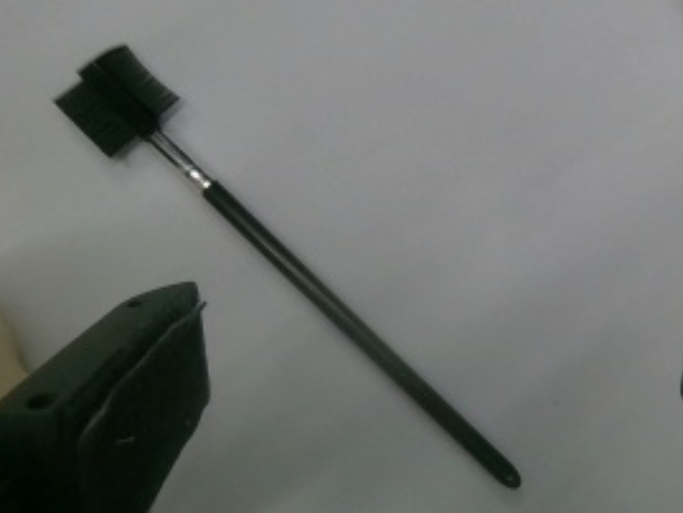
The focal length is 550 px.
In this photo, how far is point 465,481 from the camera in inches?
5.60

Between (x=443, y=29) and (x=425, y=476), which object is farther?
(x=443, y=29)

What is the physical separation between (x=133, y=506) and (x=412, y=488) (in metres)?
0.088

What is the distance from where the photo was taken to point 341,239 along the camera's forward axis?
153mm

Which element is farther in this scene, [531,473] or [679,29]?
[679,29]

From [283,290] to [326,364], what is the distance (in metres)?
0.023

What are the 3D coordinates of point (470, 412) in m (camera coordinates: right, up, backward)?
(0.035, -0.042, -0.145)

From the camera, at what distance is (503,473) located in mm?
142

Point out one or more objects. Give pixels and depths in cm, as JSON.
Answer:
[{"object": "thin black brow brush", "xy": [285, 262], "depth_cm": 15.1}]

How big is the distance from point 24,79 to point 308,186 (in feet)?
0.277

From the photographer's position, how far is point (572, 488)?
141 mm

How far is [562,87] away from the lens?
0.160 metres

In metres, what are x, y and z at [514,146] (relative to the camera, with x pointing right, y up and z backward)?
(0.050, 0.032, -0.157)

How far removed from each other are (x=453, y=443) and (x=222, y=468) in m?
0.061

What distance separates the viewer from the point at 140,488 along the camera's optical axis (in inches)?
2.95

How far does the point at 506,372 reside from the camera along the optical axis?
14.7cm

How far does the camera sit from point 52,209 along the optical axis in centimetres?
15.5
